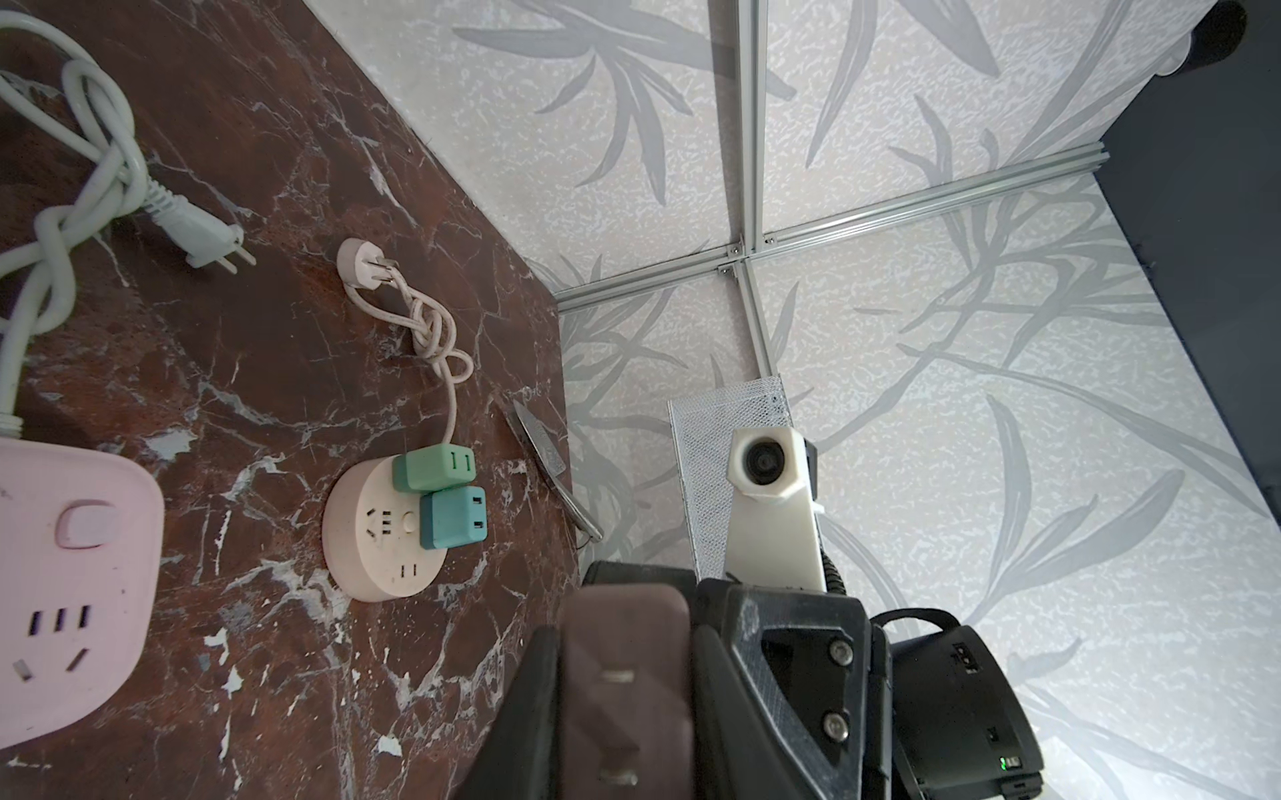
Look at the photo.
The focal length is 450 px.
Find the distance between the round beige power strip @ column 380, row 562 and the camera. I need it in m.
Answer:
0.316 metres
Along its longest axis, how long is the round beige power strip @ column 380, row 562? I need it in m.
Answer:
0.095 metres
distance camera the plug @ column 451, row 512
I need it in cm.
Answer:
35.5 centimetres
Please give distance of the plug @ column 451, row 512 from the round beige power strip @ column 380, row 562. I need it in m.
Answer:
0.057 metres
